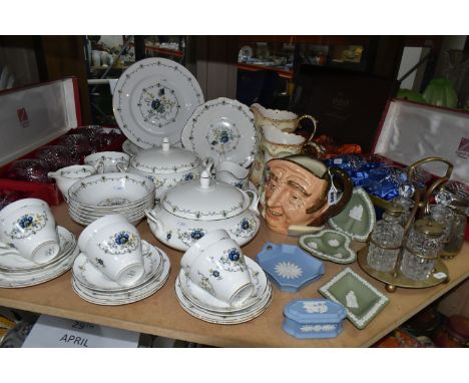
- Camera distance of the large dinner plate @ (155,101)?
- 1.49 meters
- The saucer @ (125,294) is how far from the camera?
- 1.03 meters
- How far from the camera would you say the lidded tureen @ (203,213) is?
- 1.10 meters
- What distance is the character jug with face @ (303,194) from the camera at?
- 1.18 meters
